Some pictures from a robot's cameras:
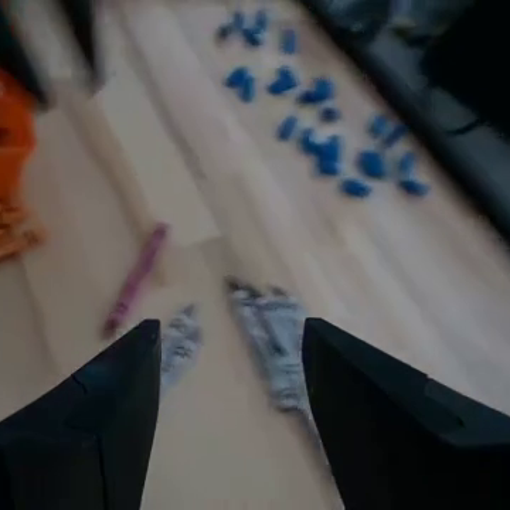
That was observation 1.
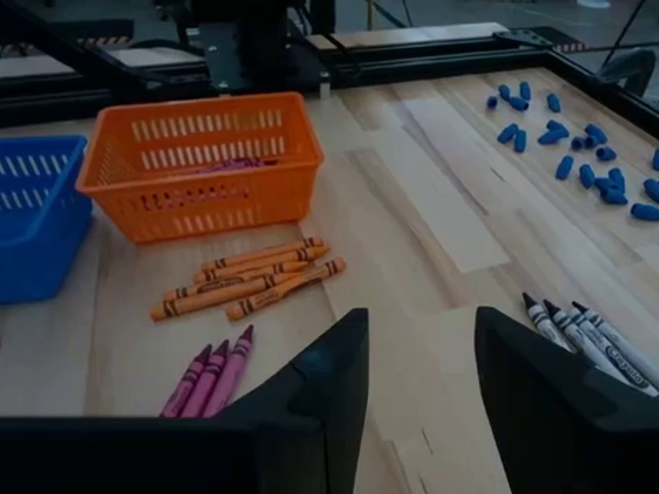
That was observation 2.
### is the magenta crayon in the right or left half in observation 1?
left

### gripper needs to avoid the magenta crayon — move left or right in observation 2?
right

